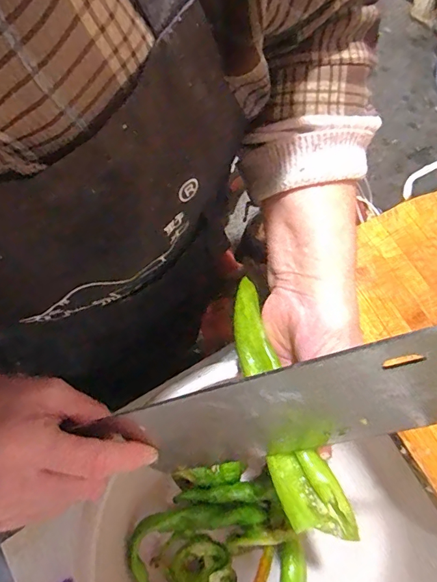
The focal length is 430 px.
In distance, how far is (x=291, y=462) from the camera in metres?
0.270

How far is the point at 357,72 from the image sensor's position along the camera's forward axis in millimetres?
285

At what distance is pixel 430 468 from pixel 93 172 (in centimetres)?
31.8

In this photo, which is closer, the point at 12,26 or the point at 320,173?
the point at 12,26

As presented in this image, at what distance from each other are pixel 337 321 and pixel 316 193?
83 millimetres

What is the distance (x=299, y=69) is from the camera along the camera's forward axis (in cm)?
27.4

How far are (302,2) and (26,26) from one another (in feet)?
0.552

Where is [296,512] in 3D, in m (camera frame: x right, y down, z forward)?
(0.047, 0.134, 0.262)

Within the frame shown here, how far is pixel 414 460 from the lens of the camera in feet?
1.092

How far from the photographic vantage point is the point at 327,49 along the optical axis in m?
0.271

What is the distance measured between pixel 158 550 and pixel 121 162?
39.6cm

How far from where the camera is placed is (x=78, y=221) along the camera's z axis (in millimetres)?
201

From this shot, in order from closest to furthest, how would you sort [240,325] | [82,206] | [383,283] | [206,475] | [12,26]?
[12,26] → [82,206] → [240,325] → [383,283] → [206,475]

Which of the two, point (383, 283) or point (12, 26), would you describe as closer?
point (12, 26)

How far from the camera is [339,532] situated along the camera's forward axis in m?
0.261

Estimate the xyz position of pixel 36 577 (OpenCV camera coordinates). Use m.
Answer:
(-0.183, 0.289, 0.436)

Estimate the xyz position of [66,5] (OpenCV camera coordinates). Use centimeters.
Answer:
(-4.8, -9.0, 13.7)

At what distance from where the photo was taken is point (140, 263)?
26.1 cm

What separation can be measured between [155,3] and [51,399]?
202mm

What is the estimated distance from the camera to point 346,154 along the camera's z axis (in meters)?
0.280

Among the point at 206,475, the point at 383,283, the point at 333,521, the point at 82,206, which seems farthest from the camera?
the point at 206,475

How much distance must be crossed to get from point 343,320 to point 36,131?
0.645ft
